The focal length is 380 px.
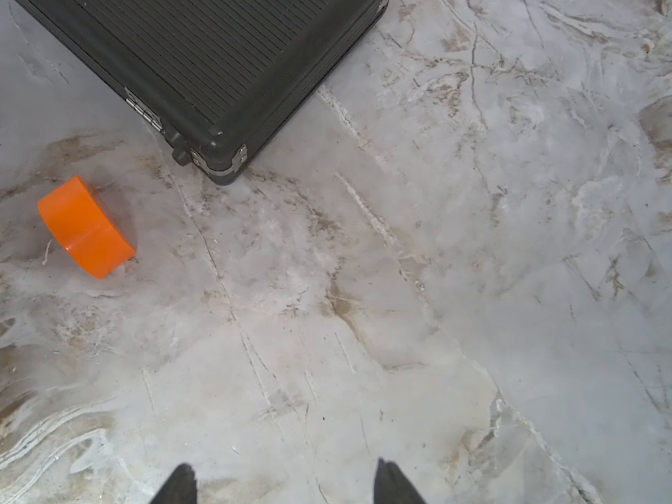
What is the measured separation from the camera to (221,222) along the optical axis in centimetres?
28.1

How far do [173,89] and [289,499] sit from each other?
0.259 metres

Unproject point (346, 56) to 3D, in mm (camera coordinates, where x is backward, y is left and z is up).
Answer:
(-326, -6, 151)

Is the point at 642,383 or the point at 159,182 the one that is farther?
the point at 642,383

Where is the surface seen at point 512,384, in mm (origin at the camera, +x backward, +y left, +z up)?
(-298, -127, -92)

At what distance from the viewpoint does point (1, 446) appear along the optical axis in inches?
8.57

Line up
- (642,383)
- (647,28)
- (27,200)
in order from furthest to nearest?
(647,28) > (642,383) > (27,200)

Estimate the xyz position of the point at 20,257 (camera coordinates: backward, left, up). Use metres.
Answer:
(-0.246, 0.225, -0.004)

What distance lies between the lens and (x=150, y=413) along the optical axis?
0.241 meters

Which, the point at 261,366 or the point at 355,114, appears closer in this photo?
the point at 261,366

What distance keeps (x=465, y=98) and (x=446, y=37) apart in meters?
0.057

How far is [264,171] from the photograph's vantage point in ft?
0.976

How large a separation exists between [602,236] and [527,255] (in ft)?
0.222

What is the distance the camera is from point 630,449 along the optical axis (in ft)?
0.995

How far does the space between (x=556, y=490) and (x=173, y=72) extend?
371mm

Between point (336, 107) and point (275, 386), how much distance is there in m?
0.212

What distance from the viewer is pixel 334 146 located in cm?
31.4

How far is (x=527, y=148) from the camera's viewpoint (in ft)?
1.146

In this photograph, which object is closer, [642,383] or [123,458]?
[123,458]

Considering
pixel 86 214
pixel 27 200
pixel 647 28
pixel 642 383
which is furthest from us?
pixel 647 28

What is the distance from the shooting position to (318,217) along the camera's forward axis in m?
0.298

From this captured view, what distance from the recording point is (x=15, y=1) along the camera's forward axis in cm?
28.8

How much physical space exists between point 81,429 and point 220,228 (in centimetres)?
15.8
